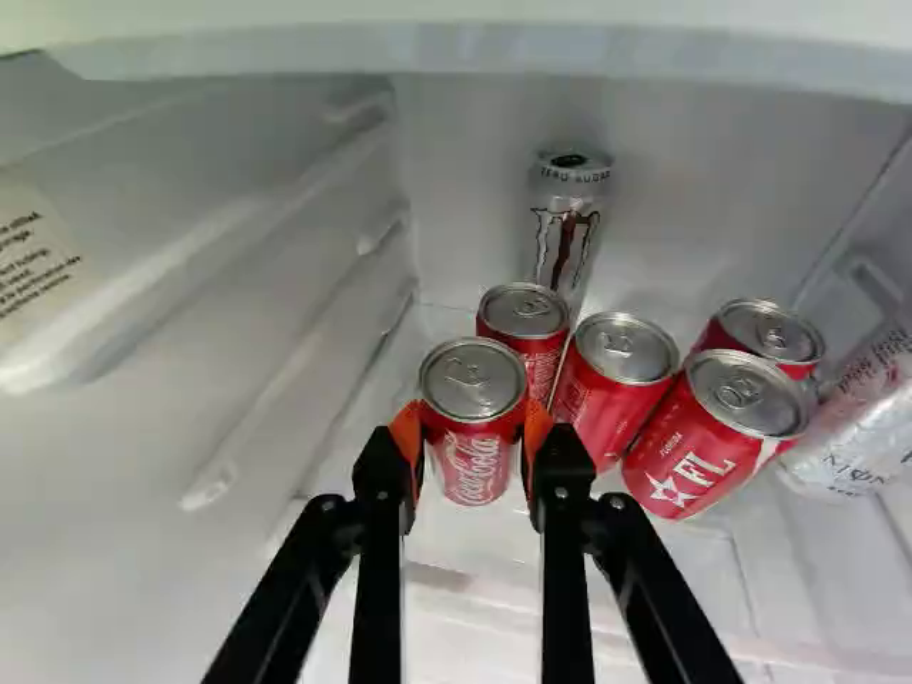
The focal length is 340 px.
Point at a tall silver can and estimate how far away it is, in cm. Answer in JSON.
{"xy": [567, 178], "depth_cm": 22.7}
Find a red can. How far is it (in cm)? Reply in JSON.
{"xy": [619, 369], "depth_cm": 17.5}
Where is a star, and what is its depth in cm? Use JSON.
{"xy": [666, 485], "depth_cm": 19.5}
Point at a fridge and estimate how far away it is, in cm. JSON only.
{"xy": [271, 205], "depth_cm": 16.7}
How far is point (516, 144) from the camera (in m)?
0.277
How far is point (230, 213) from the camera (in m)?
0.146
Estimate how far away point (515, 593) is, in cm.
18.2
